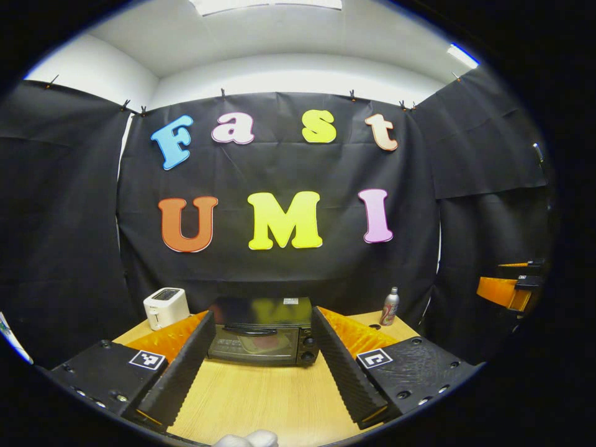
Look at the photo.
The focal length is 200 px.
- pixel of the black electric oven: (262,338)
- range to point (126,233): 0.702 m.
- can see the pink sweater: No.
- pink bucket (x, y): Pink bucket not visible.
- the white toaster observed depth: 0.497 m.
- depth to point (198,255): 0.794 m.
